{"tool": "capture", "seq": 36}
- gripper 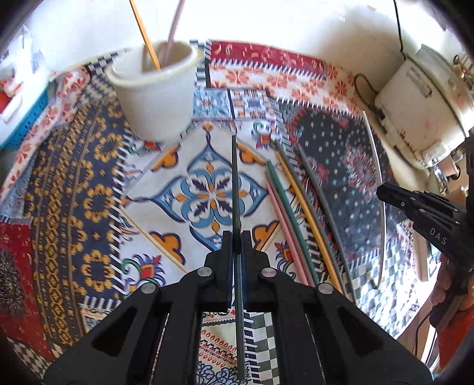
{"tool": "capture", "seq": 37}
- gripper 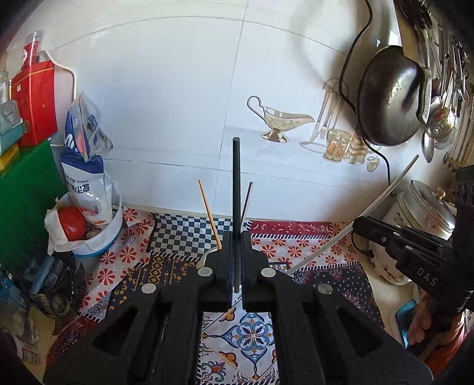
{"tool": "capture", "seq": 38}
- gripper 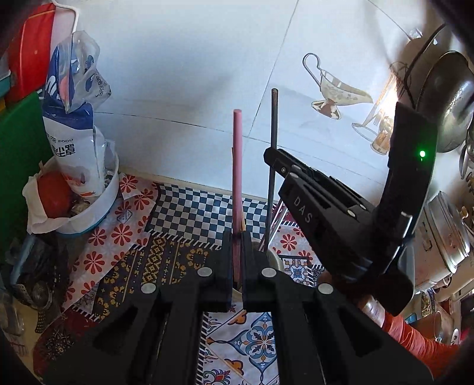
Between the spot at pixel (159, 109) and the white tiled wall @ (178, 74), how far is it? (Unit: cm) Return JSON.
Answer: {"value_cm": 6.7}
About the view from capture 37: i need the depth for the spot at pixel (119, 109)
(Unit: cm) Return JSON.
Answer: {"value_cm": 27.6}
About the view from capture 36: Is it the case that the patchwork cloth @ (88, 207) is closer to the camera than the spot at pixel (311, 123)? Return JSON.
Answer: {"value": true}
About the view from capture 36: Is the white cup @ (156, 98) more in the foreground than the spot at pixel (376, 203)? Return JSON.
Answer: {"value": true}
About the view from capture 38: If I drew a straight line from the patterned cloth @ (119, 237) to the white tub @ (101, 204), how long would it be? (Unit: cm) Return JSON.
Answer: {"value_cm": 7.2}
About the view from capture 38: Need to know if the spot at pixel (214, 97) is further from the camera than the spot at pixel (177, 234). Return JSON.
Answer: {"value": false}
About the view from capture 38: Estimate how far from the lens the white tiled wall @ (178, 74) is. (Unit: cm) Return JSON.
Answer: {"value_cm": 20.8}
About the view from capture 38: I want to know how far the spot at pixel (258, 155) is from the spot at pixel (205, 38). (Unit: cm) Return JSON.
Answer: {"value_cm": 20.8}
